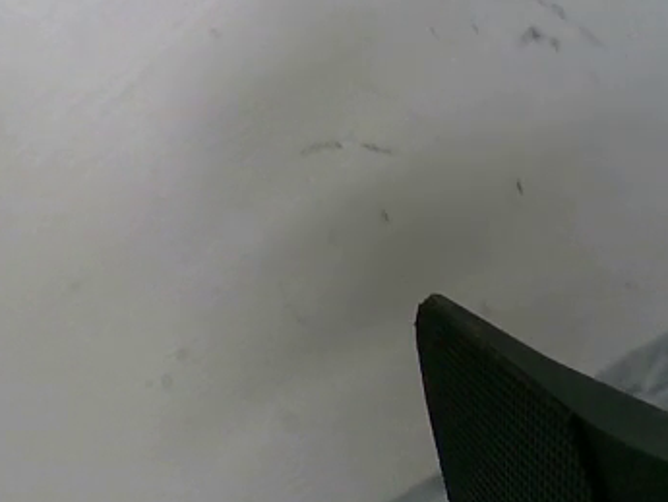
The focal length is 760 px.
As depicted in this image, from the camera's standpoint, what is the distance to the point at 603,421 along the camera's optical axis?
0.091 m

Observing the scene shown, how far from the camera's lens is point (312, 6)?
274 mm

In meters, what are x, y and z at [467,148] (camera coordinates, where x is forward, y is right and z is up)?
(0.292, 0.049, 0.039)

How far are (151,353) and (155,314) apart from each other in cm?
1.7

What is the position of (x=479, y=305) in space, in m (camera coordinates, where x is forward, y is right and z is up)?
(0.310, 0.056, -0.021)

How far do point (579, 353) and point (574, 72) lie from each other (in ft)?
0.362

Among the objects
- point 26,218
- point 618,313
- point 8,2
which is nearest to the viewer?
point 8,2

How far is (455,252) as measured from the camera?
304 millimetres

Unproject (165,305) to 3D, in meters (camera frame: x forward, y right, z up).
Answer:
(0.304, -0.069, -0.022)

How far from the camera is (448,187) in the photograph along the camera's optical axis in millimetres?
296

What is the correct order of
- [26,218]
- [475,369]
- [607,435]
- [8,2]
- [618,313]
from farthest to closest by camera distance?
[618,313], [26,218], [8,2], [475,369], [607,435]

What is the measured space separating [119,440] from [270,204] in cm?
12.4

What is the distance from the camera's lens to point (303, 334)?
0.311 m

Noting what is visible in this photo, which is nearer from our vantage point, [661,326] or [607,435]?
[607,435]

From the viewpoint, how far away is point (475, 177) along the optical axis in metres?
0.296

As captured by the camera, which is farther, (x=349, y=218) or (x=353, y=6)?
(x=349, y=218)

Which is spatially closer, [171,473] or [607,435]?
[607,435]

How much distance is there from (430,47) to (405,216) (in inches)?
2.50

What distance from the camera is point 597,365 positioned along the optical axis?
12.62 inches

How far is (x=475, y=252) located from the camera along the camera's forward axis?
0.304 meters

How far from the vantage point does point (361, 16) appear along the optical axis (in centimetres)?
27.6

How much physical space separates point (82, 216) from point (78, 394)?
0.079 meters

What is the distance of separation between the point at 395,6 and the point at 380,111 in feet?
0.124
